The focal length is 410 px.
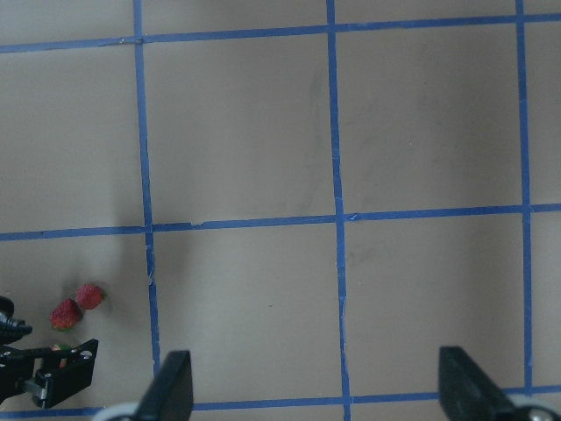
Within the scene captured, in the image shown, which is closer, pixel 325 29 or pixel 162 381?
pixel 162 381

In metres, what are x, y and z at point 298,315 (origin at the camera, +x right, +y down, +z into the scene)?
(0.022, 0.132, 0.522)

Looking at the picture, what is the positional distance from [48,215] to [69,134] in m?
0.106

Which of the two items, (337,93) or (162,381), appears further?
(337,93)

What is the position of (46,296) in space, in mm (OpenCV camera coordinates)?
(-303, 109, 521)

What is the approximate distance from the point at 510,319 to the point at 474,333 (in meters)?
0.049

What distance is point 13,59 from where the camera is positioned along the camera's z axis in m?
0.504

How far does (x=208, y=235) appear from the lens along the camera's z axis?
0.516 meters

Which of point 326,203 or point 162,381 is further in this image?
point 326,203

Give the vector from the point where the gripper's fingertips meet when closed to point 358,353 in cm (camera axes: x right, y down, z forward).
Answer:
(8.7, 12.5, 36.4)

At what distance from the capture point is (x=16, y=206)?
0.515m

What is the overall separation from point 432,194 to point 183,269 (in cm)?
32.9

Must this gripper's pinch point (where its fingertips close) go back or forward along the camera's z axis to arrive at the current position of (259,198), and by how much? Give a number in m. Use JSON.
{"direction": "forward", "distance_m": 0.353}

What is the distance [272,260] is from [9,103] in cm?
38.4

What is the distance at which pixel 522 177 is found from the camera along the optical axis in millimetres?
510

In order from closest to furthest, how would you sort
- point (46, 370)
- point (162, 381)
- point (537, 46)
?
1. point (162, 381)
2. point (46, 370)
3. point (537, 46)

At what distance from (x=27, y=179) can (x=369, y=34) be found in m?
0.465

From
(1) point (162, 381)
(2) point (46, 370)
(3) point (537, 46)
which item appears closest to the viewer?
(1) point (162, 381)

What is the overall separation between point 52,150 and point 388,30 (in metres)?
0.445

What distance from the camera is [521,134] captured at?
507mm

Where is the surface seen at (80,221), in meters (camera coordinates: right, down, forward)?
(-0.255, 0.012, 0.515)

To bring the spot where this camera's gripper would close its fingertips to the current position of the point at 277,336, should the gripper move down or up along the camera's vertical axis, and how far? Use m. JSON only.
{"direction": "down", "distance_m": 0.102}

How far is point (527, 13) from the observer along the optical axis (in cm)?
49.8

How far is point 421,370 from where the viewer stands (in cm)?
52.5

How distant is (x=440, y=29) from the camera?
0.500 metres

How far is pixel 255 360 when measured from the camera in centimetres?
52.5

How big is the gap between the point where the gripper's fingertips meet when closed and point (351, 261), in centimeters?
36.5
